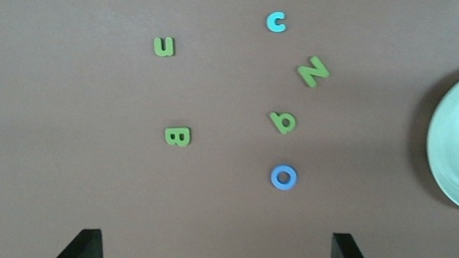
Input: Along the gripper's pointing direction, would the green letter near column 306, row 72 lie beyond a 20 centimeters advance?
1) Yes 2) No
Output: 1) Yes
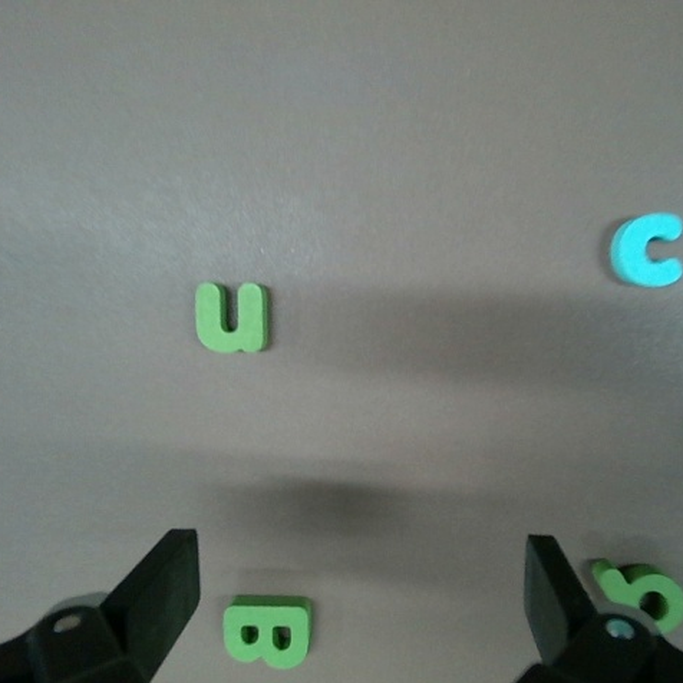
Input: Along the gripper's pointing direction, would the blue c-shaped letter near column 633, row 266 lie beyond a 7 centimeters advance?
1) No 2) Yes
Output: 1) No
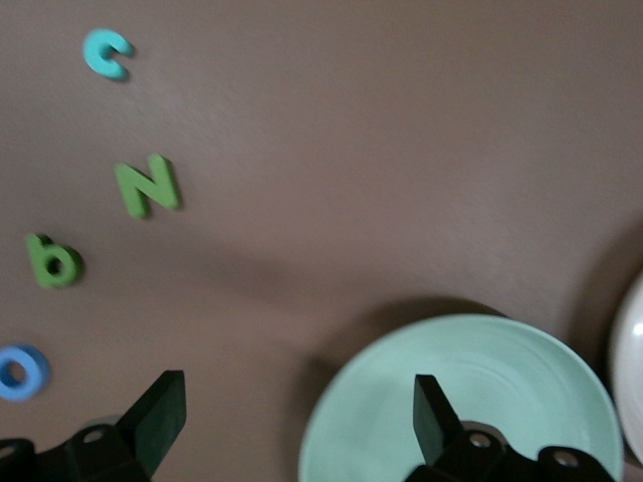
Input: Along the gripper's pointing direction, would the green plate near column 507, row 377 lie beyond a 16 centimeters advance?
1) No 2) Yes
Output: 1) No
